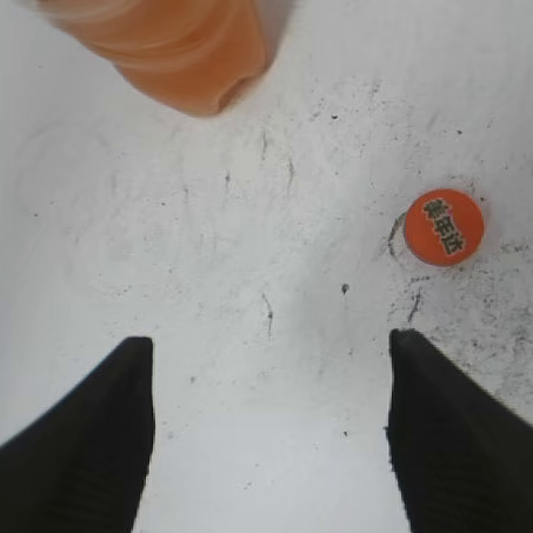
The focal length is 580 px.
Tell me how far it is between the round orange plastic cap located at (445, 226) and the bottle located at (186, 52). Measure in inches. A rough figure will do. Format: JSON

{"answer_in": 4}

